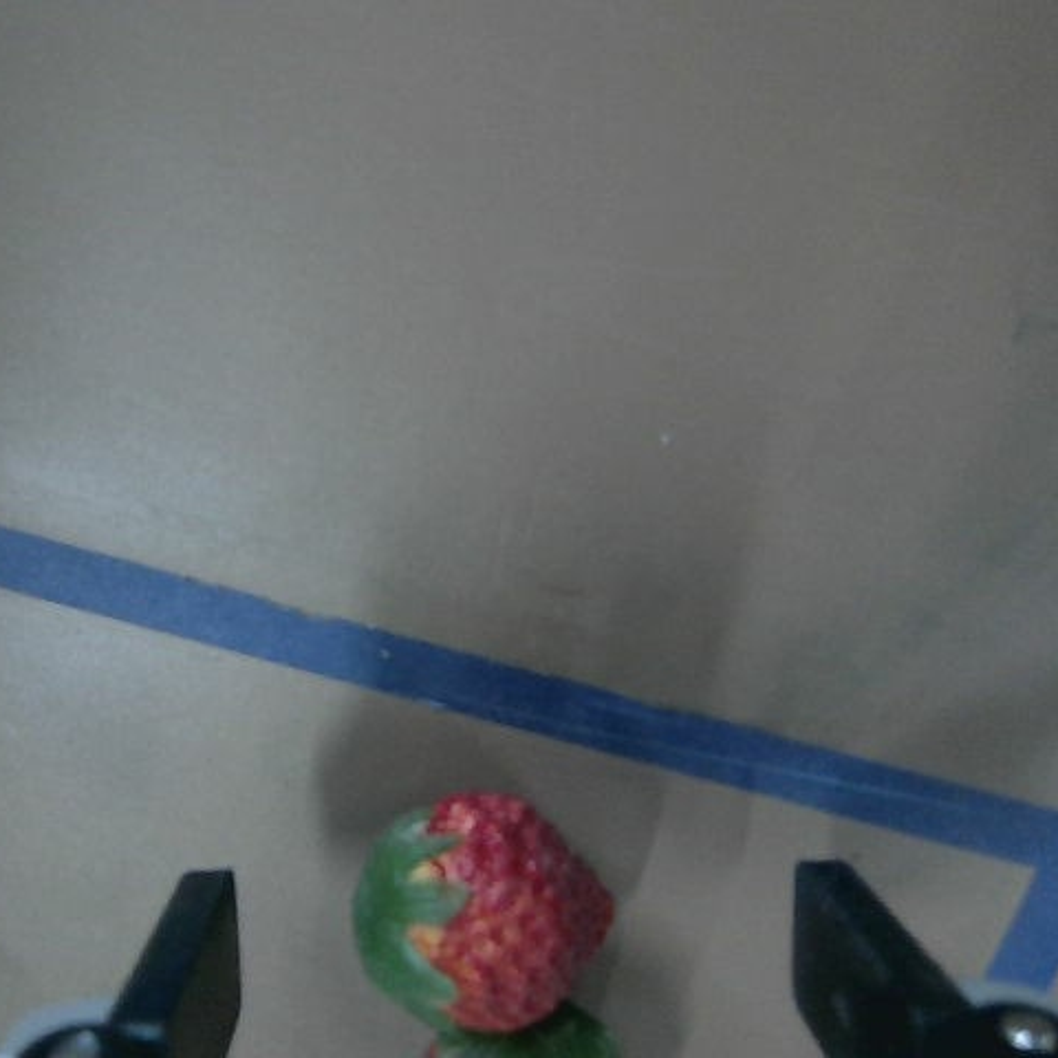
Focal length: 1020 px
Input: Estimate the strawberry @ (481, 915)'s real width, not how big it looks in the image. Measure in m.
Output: Approx. 0.033 m
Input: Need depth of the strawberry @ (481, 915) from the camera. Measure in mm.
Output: Approx. 134 mm
